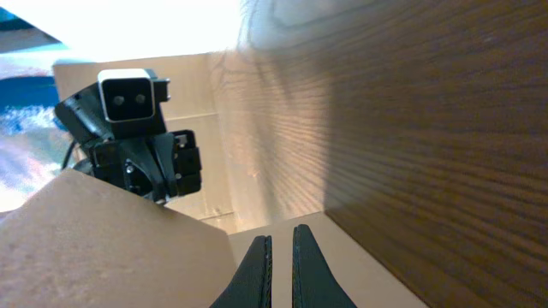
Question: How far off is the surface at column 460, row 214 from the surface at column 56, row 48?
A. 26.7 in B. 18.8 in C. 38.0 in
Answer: C

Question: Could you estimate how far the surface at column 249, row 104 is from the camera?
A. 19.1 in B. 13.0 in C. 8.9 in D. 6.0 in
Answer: A

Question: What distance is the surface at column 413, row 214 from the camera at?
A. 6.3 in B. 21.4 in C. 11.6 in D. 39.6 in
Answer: A

